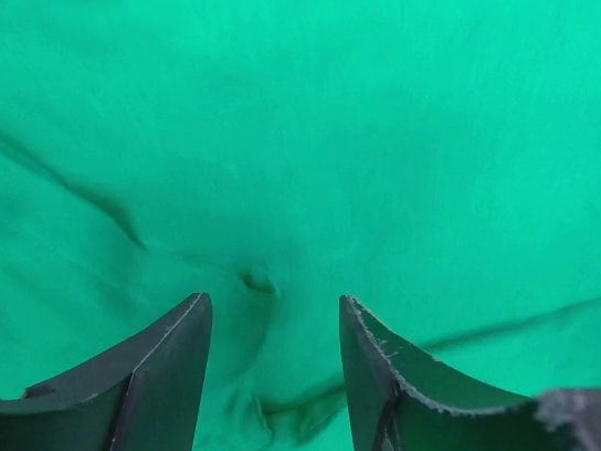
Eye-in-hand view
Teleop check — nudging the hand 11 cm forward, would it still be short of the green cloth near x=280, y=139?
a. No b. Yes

a.

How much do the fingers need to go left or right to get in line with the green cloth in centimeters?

Right 0.1 cm.

